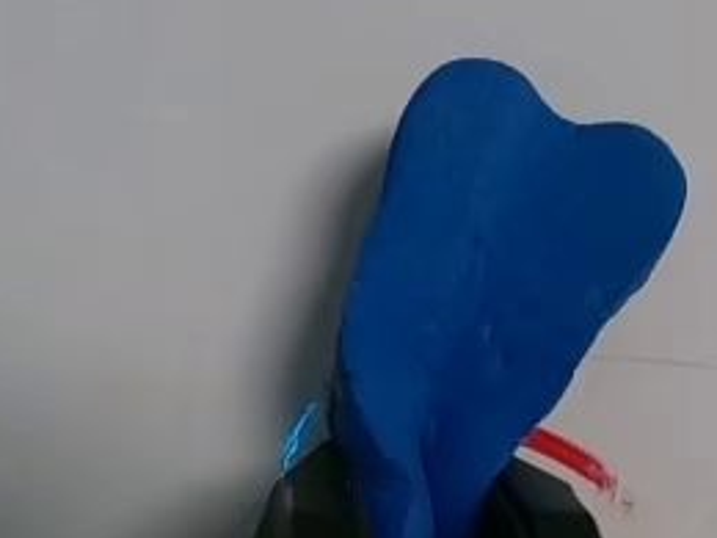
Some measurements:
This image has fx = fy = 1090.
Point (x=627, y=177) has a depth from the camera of 0.118 meters.
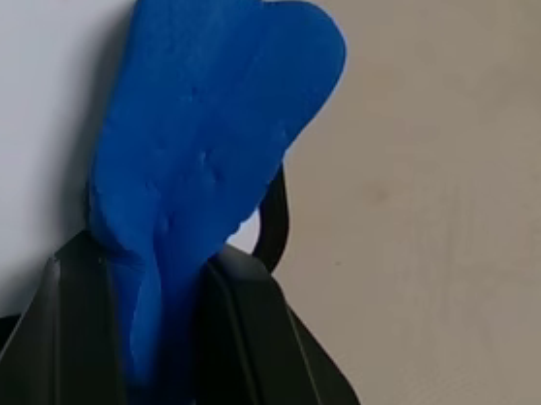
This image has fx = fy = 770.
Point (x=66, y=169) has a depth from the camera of 0.143 meters.
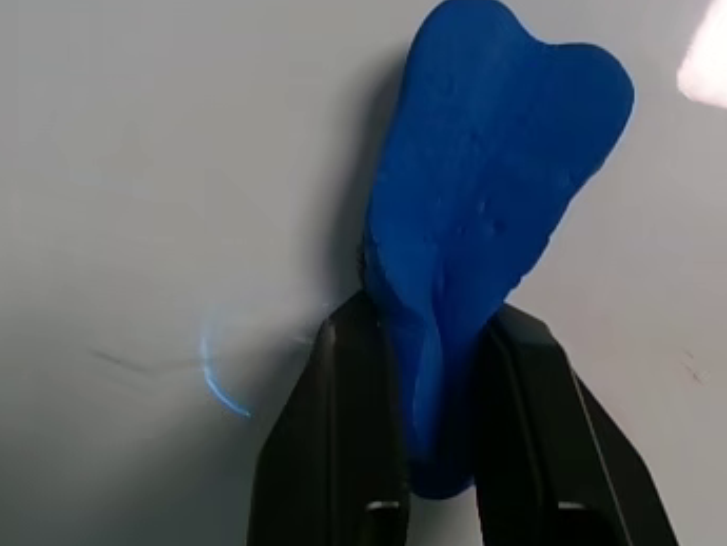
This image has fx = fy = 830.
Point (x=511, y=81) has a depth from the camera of 0.117 meters.
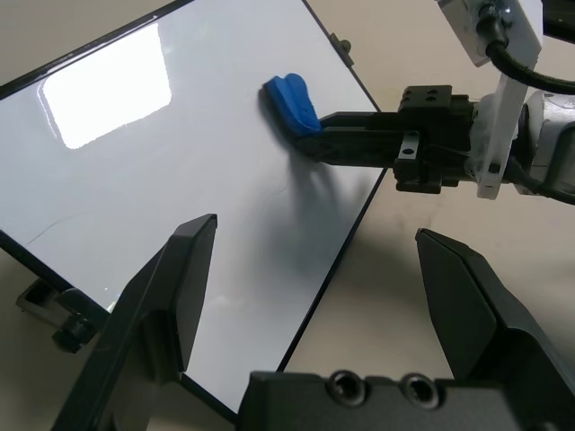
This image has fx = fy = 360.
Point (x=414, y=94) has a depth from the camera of 0.178 meters.
